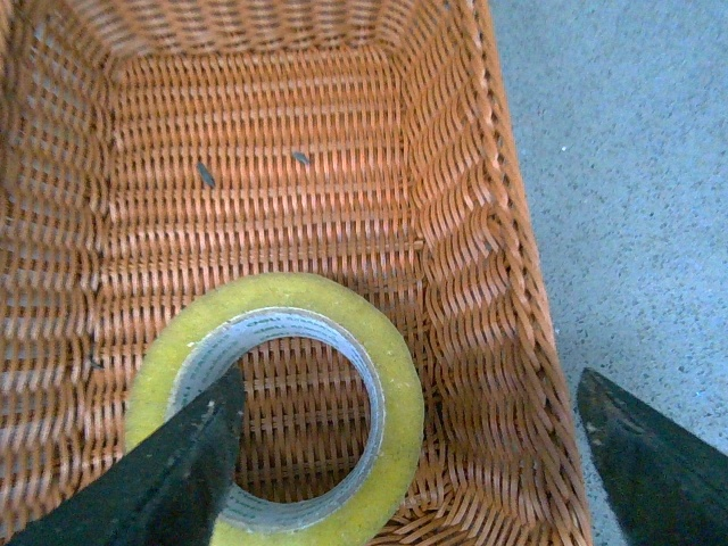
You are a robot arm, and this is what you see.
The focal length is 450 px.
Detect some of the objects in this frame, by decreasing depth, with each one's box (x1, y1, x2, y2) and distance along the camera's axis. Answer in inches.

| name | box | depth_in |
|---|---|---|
| brown wicker basket | [0, 0, 592, 545] | 9.6 |
| yellow tape roll | [125, 273, 423, 546] | 6.6 |

